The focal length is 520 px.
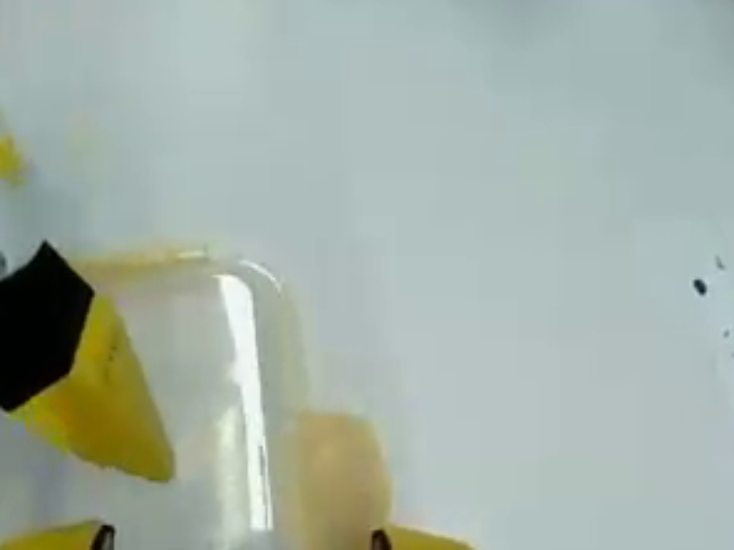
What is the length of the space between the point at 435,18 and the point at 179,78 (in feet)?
0.683

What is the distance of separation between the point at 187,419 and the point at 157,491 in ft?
0.108

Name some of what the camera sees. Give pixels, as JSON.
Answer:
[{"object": "container", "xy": [179, 486]}]

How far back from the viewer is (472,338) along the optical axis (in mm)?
240

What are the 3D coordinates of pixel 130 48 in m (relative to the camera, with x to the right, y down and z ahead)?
(-0.163, -0.168, 0.325)

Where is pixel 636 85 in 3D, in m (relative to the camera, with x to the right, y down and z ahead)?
(0.237, -0.154, 0.382)

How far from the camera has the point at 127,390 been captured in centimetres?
10.0

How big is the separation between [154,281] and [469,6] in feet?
1.145

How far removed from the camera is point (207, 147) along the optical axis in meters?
0.279

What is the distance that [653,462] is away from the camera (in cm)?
22.1

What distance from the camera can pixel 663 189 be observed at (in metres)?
0.318

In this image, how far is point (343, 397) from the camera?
8.53 inches

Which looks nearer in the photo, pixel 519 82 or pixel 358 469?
pixel 358 469

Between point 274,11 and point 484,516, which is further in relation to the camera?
point 274,11

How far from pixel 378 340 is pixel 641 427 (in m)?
0.143

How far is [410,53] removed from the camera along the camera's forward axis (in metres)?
0.350

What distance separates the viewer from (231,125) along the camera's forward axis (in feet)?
0.953

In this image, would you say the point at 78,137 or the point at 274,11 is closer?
the point at 78,137
